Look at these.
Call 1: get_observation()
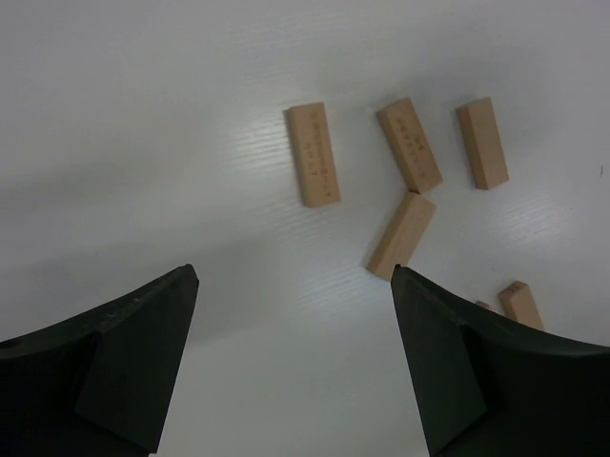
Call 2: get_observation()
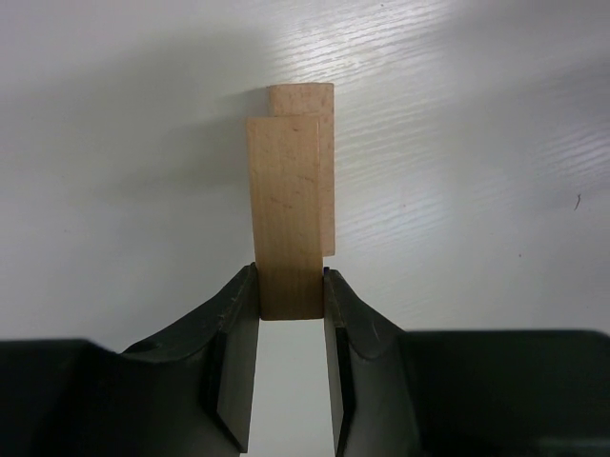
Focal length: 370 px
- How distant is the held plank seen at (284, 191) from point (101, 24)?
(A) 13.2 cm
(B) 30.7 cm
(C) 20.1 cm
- A
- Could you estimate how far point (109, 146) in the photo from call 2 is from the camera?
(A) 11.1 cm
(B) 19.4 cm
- B
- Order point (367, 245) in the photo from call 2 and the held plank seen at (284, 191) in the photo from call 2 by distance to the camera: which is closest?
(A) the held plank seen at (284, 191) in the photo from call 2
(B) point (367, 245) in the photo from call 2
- A
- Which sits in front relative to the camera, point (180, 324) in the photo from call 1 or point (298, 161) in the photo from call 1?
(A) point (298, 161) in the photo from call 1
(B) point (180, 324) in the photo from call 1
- B
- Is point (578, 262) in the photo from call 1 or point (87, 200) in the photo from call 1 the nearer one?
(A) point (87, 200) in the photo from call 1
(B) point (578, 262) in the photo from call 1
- A
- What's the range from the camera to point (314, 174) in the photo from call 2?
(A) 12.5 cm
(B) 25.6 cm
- A
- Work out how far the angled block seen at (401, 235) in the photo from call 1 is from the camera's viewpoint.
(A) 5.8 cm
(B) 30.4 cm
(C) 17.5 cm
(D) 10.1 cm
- B
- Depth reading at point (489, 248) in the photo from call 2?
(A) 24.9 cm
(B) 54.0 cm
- A
